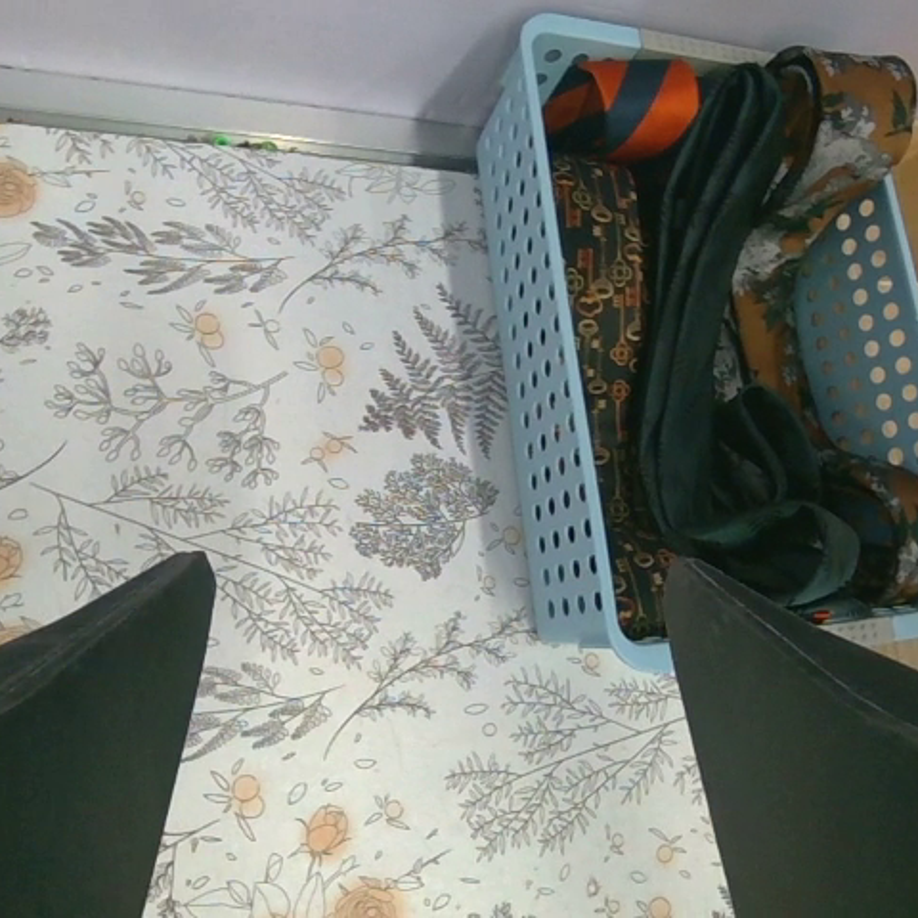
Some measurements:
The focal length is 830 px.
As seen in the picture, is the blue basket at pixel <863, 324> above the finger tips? Yes
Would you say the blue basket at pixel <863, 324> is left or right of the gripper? Right
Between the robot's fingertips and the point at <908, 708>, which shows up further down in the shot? The point at <908, 708>
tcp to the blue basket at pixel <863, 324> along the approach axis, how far 26.2 cm
